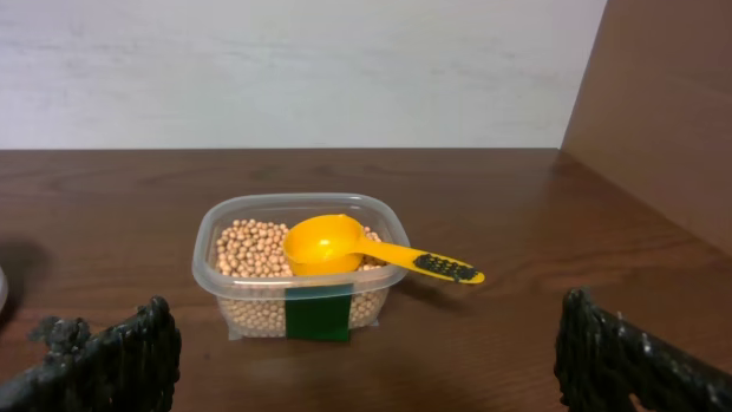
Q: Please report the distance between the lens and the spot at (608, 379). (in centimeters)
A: ~7.3 centimeters
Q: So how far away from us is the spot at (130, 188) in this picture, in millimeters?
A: ~474 millimeters
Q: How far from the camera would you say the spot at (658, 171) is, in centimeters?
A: ~53.9 centimeters
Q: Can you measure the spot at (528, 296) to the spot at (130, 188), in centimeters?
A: ~47.4 centimeters
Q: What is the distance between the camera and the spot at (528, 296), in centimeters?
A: ~35.8 centimeters
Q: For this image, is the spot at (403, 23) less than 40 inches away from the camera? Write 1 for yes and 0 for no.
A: 1
